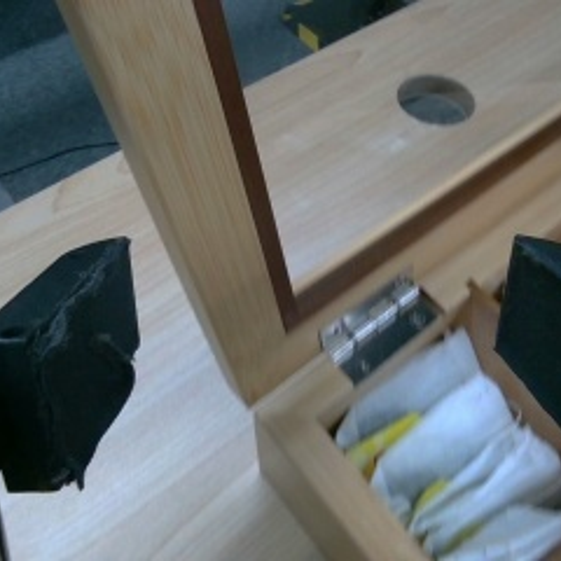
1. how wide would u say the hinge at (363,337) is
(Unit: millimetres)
17 mm
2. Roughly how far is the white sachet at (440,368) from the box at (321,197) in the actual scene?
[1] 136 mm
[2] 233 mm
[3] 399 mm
[1]
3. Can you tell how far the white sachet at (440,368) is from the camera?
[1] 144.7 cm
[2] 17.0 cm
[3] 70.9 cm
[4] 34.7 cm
[2]
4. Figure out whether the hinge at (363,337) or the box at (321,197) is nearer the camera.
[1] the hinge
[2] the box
[1]
